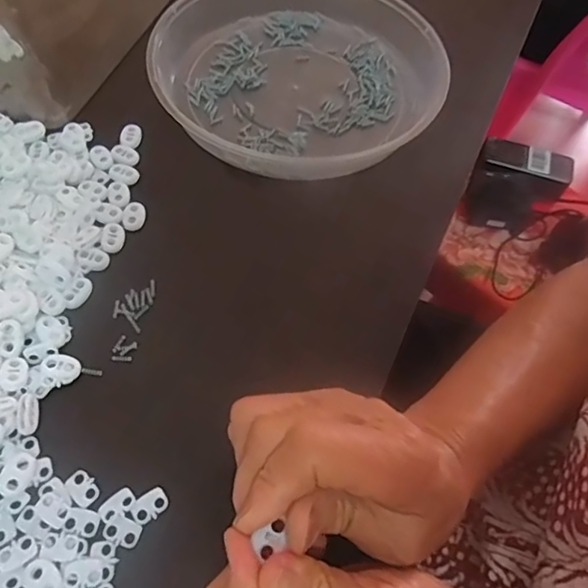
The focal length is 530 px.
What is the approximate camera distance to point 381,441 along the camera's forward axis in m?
0.205

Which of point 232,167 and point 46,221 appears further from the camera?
point 232,167

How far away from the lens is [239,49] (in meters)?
0.462

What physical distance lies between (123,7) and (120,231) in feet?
0.847

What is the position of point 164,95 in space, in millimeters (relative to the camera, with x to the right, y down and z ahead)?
(-96, -147, 381)

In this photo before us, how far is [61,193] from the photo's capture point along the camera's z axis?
1.178 ft

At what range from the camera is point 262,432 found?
0.703 feet

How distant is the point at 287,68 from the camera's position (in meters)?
0.454

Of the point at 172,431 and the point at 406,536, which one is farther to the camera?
the point at 172,431

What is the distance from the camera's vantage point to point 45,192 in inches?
14.02

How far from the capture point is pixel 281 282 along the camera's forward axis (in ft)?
1.284

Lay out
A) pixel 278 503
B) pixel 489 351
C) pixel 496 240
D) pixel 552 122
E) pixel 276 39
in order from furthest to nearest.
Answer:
pixel 552 122 → pixel 496 240 → pixel 276 39 → pixel 489 351 → pixel 278 503

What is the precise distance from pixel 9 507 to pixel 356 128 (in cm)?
34.9

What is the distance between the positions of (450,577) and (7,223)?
1.185 ft

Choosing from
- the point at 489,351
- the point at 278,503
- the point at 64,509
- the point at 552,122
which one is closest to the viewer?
the point at 278,503

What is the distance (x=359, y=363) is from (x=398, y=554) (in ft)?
0.589

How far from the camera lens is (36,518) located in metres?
0.273

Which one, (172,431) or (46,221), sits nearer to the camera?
(46,221)

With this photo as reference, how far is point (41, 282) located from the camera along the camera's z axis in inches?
12.88

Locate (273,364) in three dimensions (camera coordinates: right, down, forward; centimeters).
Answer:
(-1.6, 5.2, 39.5)

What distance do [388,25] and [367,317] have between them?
27.5cm

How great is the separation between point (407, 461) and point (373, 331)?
0.607 feet

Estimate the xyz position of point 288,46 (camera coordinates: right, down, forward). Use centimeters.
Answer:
(-0.5, -22.4, 46.9)
